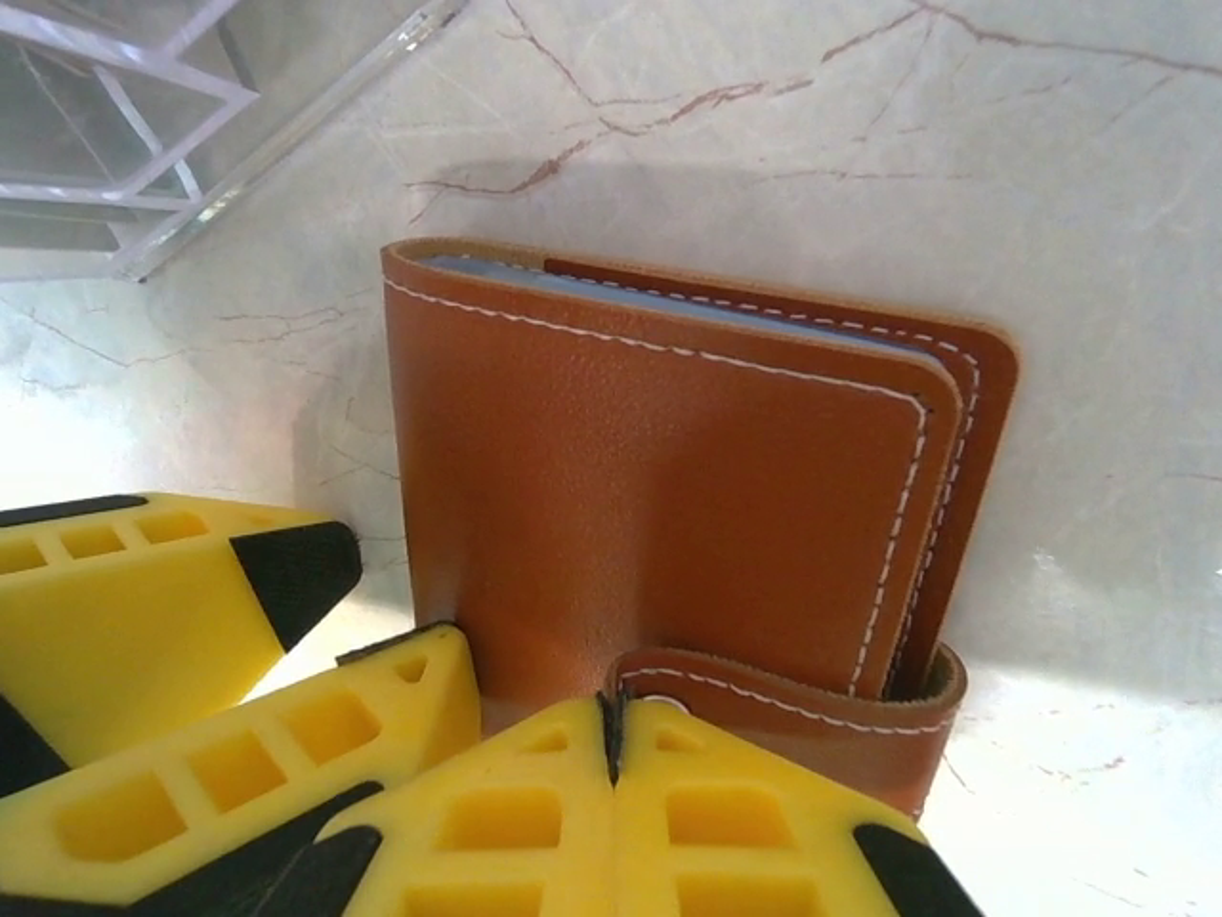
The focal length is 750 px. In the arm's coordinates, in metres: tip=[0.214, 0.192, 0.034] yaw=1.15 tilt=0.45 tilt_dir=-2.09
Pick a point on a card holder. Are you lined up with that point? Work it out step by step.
Card holder: at (707, 472)
Spot straight below the gripper: (691, 622)
Gap right in the image ~ 0.009 m
Gap up in the image ~ 0.035 m
Image right, in the arm's axes = (cos(yaw), sin(yaw)) = (cos(1.15), sin(1.15)) = (0.408, 0.913)
Image up, in the arm's axes = (-sin(yaw), cos(yaw)) = (-0.913, 0.408)
Move = gap right * image right + gap up * image up = 0.009 * (0.408, 0.913) + 0.035 * (-0.913, 0.408) = (-0.028, 0.022) m
New position = tip + move = (0.214, 0.192) + (-0.028, 0.022) = (0.186, 0.214) m
Distance to move = sqrt((-0.028)**2 + 0.022**2) = 0.036 m
Lined up (within 0.02 m)? 0.036 >= 0.02, so no
